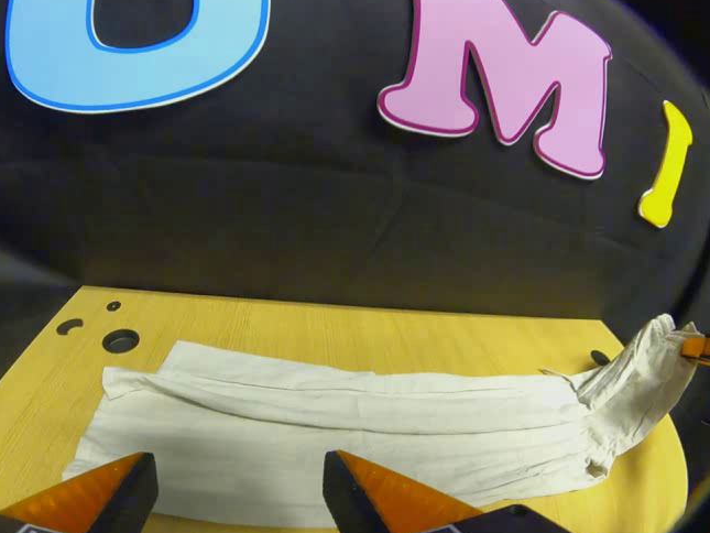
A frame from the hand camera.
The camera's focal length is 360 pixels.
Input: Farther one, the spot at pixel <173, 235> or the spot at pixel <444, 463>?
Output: spot at pixel <173, 235>
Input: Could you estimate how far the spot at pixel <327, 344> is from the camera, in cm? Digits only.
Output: 48.0
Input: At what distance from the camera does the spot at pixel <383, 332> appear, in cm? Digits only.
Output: 53.0
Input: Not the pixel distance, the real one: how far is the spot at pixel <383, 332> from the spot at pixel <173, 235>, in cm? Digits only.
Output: 34.2
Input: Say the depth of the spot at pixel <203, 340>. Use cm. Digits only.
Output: 43.0
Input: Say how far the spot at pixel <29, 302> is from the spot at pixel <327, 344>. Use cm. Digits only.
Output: 50.8
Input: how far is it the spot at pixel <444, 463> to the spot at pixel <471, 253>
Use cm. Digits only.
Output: 31.4
